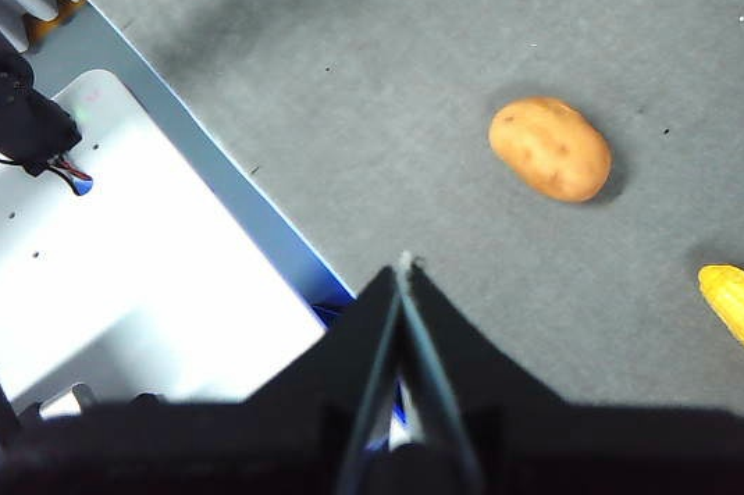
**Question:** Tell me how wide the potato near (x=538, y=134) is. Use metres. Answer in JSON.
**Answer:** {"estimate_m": 0.061}

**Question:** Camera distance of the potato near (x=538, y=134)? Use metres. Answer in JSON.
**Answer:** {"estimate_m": 0.432}

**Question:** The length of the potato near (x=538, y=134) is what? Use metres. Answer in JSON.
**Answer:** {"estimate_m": 0.089}

